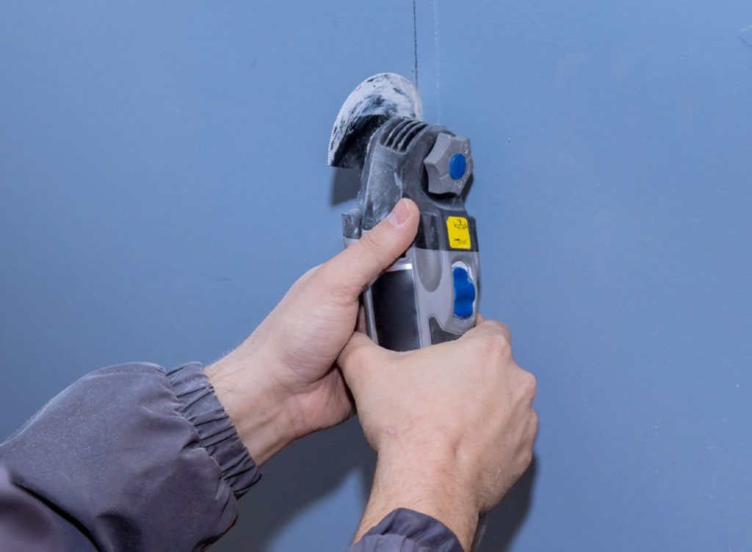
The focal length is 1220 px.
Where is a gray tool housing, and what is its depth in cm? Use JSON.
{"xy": [437, 239], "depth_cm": 67.0}
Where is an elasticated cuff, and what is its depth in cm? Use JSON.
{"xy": [214, 427], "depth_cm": 72.5}
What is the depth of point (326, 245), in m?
0.78
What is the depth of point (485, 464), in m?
0.63
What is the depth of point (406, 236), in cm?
66.2
